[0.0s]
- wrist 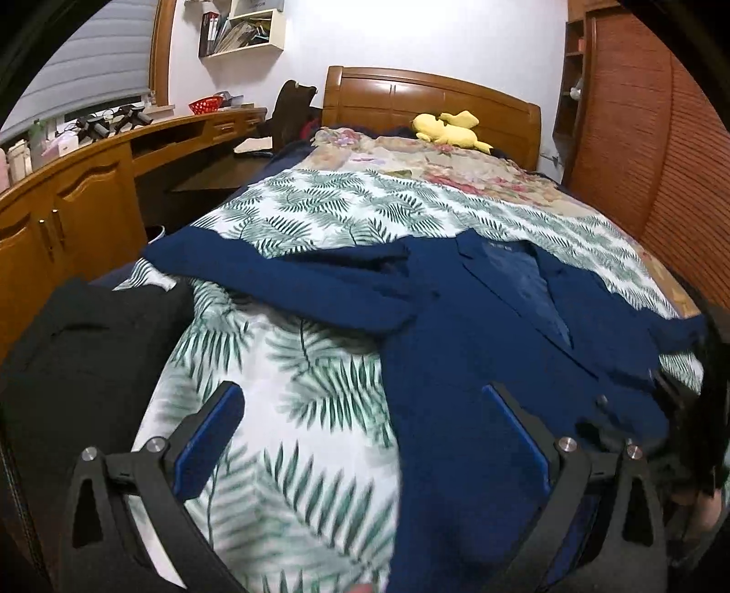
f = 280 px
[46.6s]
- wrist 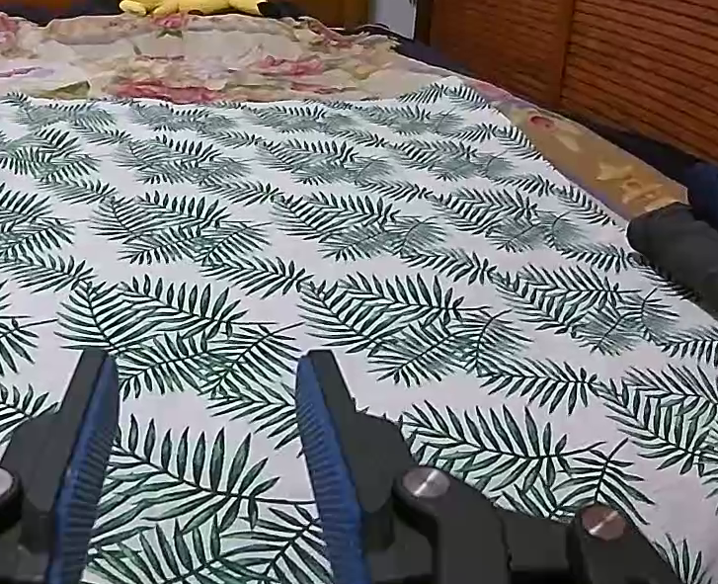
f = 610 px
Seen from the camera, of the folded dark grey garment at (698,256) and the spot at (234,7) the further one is the spot at (234,7).
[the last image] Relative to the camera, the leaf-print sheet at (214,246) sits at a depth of 61 centimeters.
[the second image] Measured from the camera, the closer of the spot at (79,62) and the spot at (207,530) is the spot at (207,530).
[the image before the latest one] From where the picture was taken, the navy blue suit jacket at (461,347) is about 24 centimeters away.
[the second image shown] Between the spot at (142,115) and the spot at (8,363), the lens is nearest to the spot at (8,363).
